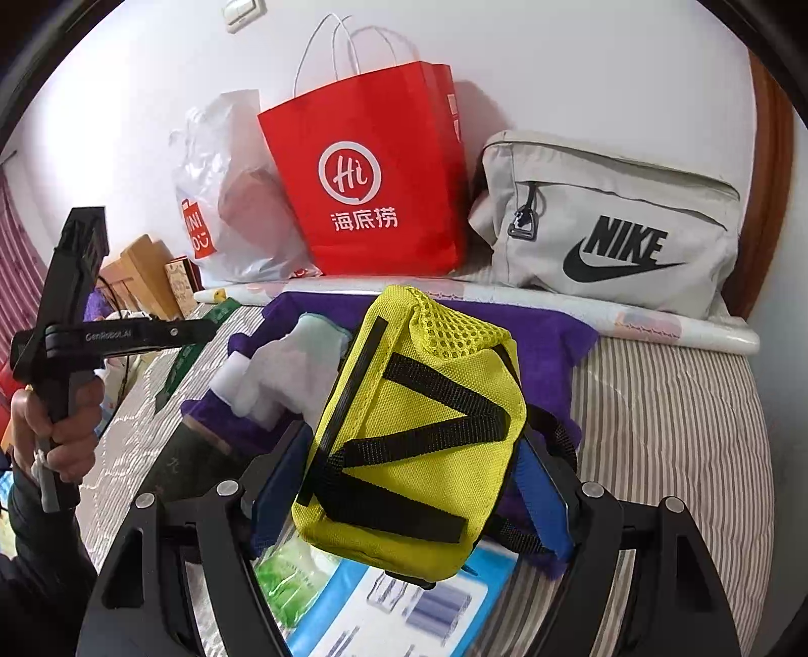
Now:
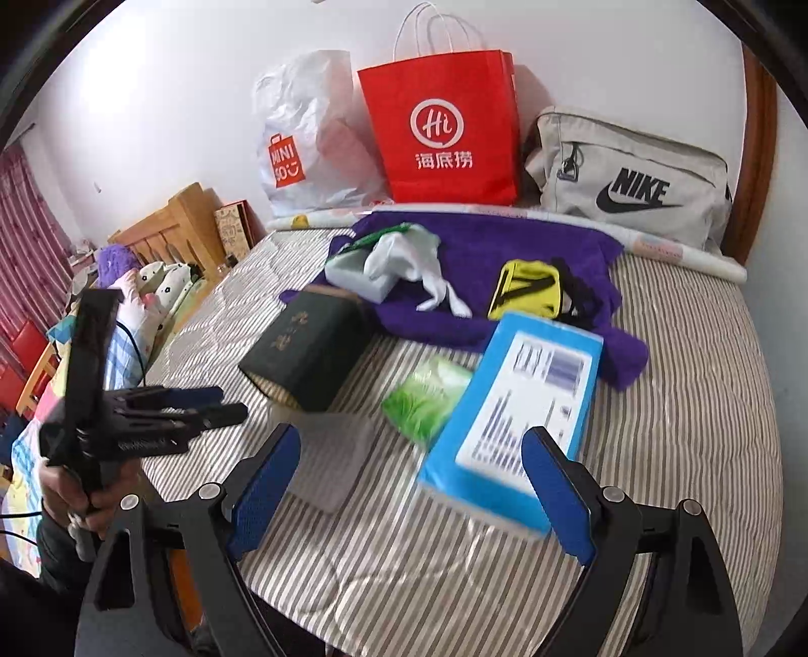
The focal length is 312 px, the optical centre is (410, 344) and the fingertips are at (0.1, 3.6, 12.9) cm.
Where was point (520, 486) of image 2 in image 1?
out of view
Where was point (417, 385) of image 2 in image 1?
[284, 562]
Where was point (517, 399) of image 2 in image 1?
[365, 638]
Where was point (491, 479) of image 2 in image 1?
out of view
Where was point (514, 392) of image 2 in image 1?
[362, 629]
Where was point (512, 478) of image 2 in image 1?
out of view
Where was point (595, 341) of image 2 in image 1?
[502, 562]
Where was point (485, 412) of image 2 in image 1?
[324, 645]
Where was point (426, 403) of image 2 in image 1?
[291, 587]
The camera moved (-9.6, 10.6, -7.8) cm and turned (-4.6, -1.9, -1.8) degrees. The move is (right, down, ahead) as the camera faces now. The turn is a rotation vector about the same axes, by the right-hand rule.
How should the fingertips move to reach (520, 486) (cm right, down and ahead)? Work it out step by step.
In image 1: out of view, so can't triangulate
Depth ≈ 16.0 cm
Right of the camera ≈ 6.4 cm
Down from the camera ≈ 8.3 cm
From the fingertips = (right, down, depth) - fingertips = (6.4, 8.3, 16.0) - (0.1, 3.6, 12.9) = (6.3, 4.7, 3.1) cm
Between the fingers? no
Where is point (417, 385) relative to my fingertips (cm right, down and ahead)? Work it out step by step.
In image 1: (284, 562)
Lens distortion: too large to triangulate
Depth ≈ 26.5 cm
Right of the camera = (x - centre x) × depth / focal length = (417 - 410) × 26.5 / 312 = 0.6 cm
Down from the camera = (y - centre y) × depth / focal length = (385 - 344) × 26.5 / 312 = 3.5 cm
From the fingertips = (right, down, depth) - fingertips = (0.6, 3.5, 26.5) - (0.1, 3.6, 12.9) = (0.5, -0.1, 13.6) cm
Between the fingers? no
